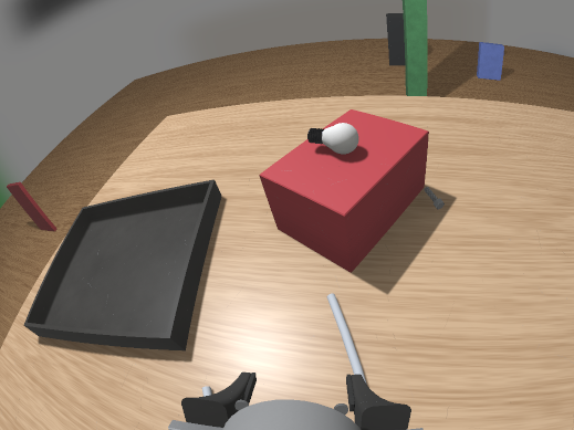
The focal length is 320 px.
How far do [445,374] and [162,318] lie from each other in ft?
0.793

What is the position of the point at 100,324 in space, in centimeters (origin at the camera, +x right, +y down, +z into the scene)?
(-19.6, 11.0, 27.4)

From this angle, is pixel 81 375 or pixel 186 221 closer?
pixel 81 375

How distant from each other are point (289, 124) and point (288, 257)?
255 millimetres

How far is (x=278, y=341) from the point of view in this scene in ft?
0.761

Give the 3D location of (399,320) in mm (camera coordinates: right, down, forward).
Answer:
(85, 80, 221)

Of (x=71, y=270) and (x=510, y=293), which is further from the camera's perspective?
(x=71, y=270)

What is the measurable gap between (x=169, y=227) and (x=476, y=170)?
14.31 inches

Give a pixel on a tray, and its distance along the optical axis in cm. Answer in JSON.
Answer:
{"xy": [129, 271], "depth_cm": 31.8}

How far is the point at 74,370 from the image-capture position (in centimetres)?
24.2

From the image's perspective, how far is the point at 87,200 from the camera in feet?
7.520

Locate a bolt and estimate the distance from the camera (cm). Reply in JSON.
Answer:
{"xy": [434, 199], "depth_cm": 29.2}

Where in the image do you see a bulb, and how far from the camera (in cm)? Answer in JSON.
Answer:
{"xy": [335, 137], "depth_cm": 24.7}

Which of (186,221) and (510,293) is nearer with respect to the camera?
(510,293)

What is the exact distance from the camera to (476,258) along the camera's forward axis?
24.0 centimetres

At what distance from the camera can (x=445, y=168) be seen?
1.082 ft

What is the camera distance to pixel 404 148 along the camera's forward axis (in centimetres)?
25.4

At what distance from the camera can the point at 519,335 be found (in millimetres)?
181

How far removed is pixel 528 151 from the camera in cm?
32.1

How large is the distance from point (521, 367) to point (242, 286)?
0.791 ft

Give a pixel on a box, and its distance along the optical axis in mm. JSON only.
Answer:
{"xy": [347, 188], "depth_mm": 232}
